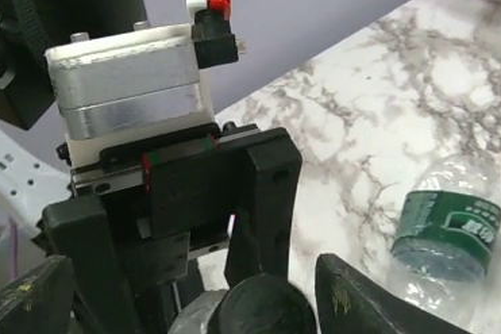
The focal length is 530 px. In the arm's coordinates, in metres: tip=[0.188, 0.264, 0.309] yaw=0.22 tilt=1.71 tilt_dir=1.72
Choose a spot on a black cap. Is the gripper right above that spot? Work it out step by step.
Black cap: pixel (262, 331)
Spot straight below the gripper: below the image
Offset right in the image ≈ 0.011 m
Offset up in the image ≈ -0.012 m, after correcting for the viewing angle (in raw pixels, the point is above the landing spot)
Image right, in the arm's axes = (cos(yaw), sin(yaw)) = (cos(0.22), sin(0.22)) = (0.976, 0.218)
Image up, in the arm's axes = (-sin(yaw), cos(yaw)) = (-0.218, 0.976)
Move = offset right * image right + offset up * image up = 0.011 * (0.976, 0.218) + (-0.012) * (-0.218, 0.976) = (0.013, -0.009) m
New position = tip + move = (0.188, 0.264) + (0.013, -0.009) = (0.201, 0.255) m
Distance to move = sqrt(0.013^2 + (-0.009)^2) = 0.016 m
Lined up (within 0.02 m)? 0.016 < 0.02, so yes
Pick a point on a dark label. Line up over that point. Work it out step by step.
Dark label: pixel (463, 221)
Spot straight below the gripper: below the image
Offset right in the image ≈ 0.103 m
Offset up in the image ≈ 0.193 m
Image right, in the arm's axes = (cos(yaw), sin(yaw)) = (cos(0.22), sin(0.22)) = (0.976, 0.218)
Image up, in the arm's axes = (-sin(yaw), cos(yaw)) = (-0.218, 0.976)
Move = offset right * image right + offset up * image up = 0.103 * (0.976, 0.218) + 0.193 * (-0.218, 0.976) = (0.058, 0.211) m
New position = tip + move = (0.188, 0.264) + (0.058, 0.211) = (0.246, 0.475) m
Distance to move = sqrt(0.058^2 + 0.211^2) = 0.219 m
Lined up already (within 0.02 m)? 0.219 >= 0.02, so no
